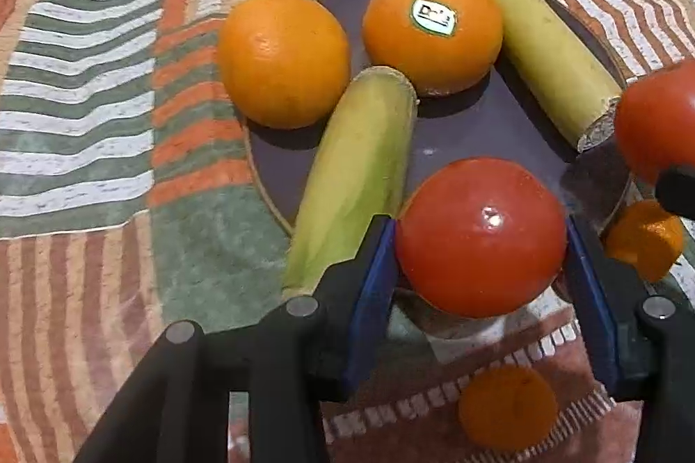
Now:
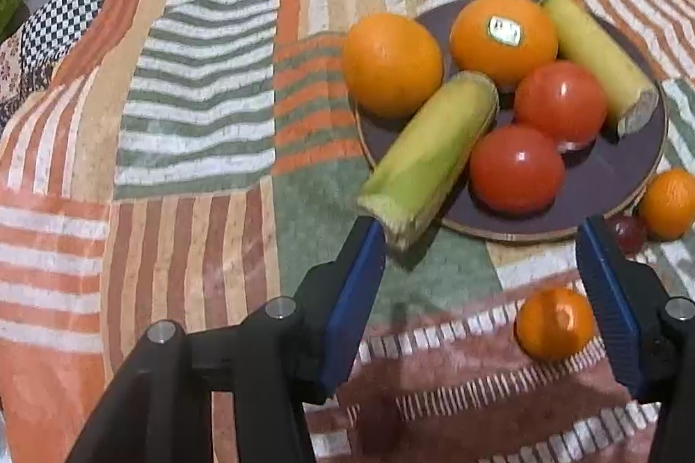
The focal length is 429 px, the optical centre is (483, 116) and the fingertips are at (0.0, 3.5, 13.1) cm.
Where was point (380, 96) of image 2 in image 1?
[264, 102]
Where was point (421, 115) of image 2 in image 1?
[331, 128]
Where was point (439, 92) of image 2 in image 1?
[346, 96]
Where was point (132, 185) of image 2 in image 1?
[6, 218]
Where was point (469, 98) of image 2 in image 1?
[385, 104]
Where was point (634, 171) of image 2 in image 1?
[599, 197]
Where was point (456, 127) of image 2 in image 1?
[371, 145]
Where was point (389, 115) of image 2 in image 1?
[280, 126]
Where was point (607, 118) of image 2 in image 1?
[564, 129]
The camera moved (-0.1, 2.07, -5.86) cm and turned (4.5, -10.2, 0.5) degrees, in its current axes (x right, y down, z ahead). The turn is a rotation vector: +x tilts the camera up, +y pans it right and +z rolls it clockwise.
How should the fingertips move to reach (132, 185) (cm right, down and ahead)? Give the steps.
In image 1: (6, 218)
Lens distortion: too large to triangulate
Estimated depth ≈ 20.6 cm
Right of the camera ≈ -22.8 cm
Down from the camera ≈ 4.4 cm
From the fingertips = (right, down, depth) − fingertips = (-22.8, 4.4, 20.6) − (0.0, 3.5, 13.1) = (-22.8, 0.9, 7.5) cm
Would the fingertips close on that exact spot? no
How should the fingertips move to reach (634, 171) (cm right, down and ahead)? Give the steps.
In image 1: (599, 197)
Lens distortion: small
Corrected for the turn = (599, 197) rotated by (-4.5, 10.2, -0.5) degrees = (690, 238)
Disparity in y = 238 − 171 = 67 px
Pixels from centre = 238 − 116 = 122 px
Depth = (focal length × move down − pixels from centre × move ahead) ÷ disparity = (429 × 2.07 − 122 × (-5.86)) ÷ 67 = (888.03 − (-714.92)) ÷ 67 = 1602.95 ÷ 67 = 23.9 cm
Right of the camera ≈ 8.9 cm
Down from the camera ≈ 3.2 cm
From the fingertips = (right, down, depth) − fingertips = (8.9, 3.2, 23.9) − (0.0, 3.5, 13.1) = (8.9, -0.3, 10.8) cm
Would the fingertips close on that exact spot? no
